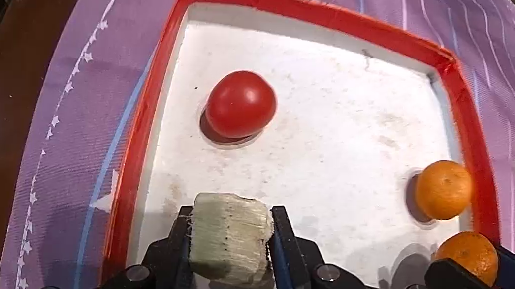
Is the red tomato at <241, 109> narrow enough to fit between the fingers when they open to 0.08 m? yes
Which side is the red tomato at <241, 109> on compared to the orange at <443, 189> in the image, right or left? left
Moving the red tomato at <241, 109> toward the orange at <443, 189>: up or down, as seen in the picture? down
